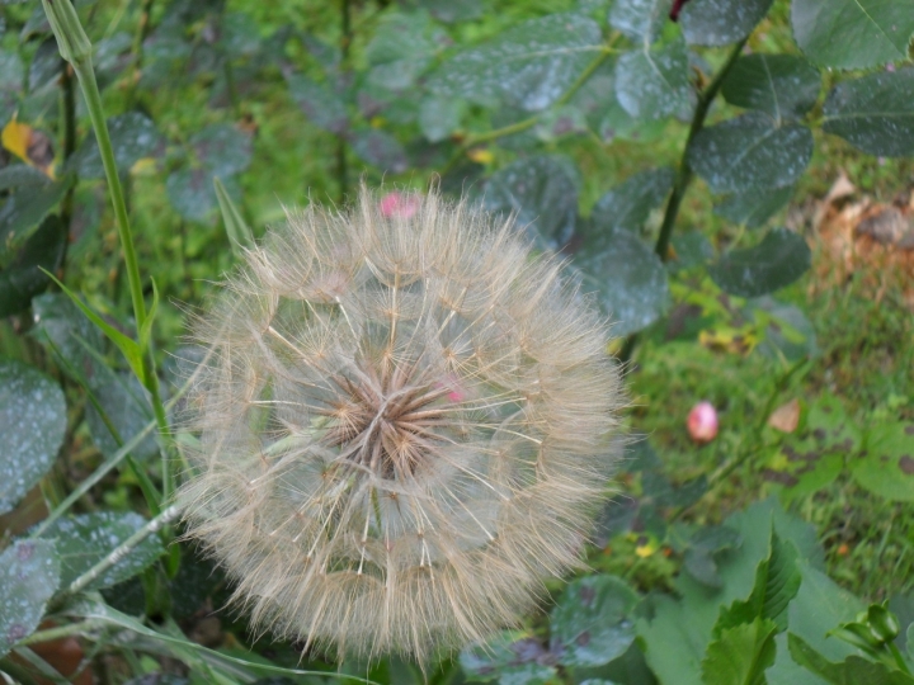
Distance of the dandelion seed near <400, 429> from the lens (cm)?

35.2

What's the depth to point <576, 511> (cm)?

35.0

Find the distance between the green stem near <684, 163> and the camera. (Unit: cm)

41.6

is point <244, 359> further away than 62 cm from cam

No

